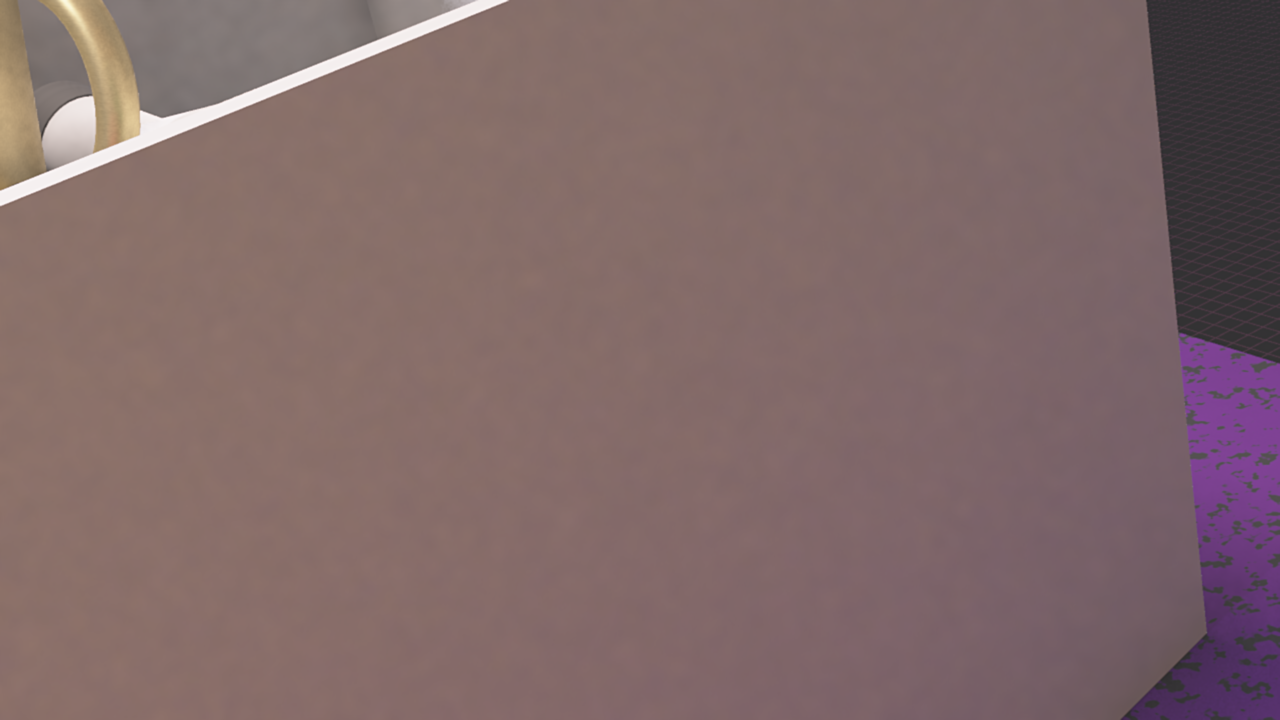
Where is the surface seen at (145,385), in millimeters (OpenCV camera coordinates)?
(-65, 3, 226)

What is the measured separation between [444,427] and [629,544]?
4.7 centimetres

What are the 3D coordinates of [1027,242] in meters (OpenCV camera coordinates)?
(0.081, -0.025, 0.358)

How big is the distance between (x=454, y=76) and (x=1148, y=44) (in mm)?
191

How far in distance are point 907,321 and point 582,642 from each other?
0.313 feet

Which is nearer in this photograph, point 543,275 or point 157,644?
point 157,644

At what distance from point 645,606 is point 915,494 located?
0.245ft

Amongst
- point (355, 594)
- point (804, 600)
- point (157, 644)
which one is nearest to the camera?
point (157, 644)

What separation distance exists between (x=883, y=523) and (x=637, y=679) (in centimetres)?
6.8

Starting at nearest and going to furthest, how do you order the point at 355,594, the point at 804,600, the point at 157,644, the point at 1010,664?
the point at 157,644 → the point at 355,594 → the point at 804,600 → the point at 1010,664

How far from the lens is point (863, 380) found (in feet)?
1.077

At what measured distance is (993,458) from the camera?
1.189 ft

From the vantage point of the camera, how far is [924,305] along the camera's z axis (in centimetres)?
33.8

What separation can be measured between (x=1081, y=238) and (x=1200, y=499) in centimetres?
15.9

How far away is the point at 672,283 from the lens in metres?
0.289

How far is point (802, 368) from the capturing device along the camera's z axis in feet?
1.035

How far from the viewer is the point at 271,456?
24.1cm

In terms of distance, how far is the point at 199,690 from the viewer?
23.9 cm

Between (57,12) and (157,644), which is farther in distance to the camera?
(57,12)

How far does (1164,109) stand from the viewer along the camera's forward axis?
11.774ft

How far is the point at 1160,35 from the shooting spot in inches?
160.12

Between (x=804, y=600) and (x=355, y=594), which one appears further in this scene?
(x=804, y=600)

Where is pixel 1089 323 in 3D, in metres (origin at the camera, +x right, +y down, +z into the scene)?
(0.100, -0.008, 0.380)
